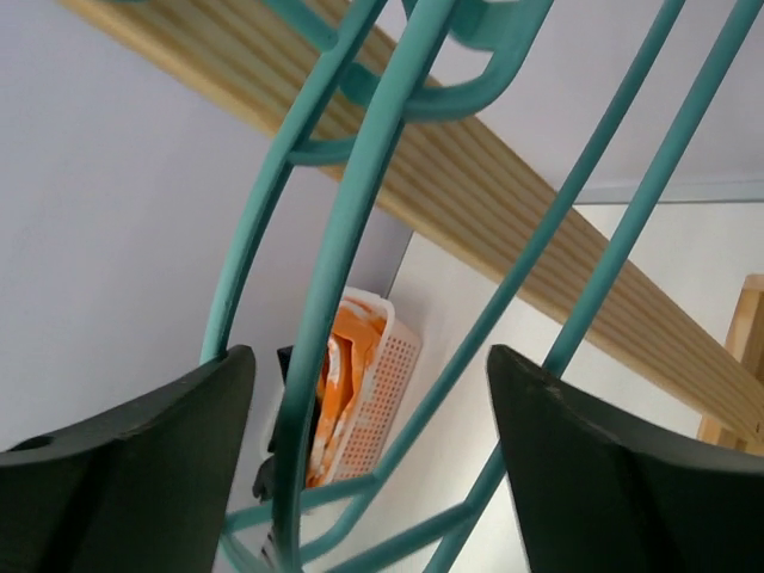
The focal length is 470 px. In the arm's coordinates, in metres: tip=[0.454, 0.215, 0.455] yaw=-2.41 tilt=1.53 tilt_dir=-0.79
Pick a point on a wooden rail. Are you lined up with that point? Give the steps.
Wooden rail: pixel (455, 184)
Spot straight below the gripper: (758, 526)
Error right in the picture ≈ 0.034 m (as if seen from straight overhead; perspective puts the point's pixel left of the landing spot)
Error up in the picture ≈ 0.059 m
Picture right, in the arm's axes = (cos(yaw), sin(yaw)) = (cos(-2.41), sin(-2.41)) = (-0.744, -0.668)
Picture up, in the arm's axes = (-sin(yaw), cos(yaw)) = (0.668, -0.744)
Move = error right * picture right + error up * picture up = 0.034 * (-0.744, -0.668) + 0.059 * (0.668, -0.744) = (0.014, -0.067) m
Target = tip + move = (0.454, 0.215) + (0.014, -0.067) = (0.468, 0.148) m
Length of the move = sqrt(0.014^2 + (-0.067)^2) = 0.068 m
Lined up (within 0.02 m)? 0.068 >= 0.02, so no
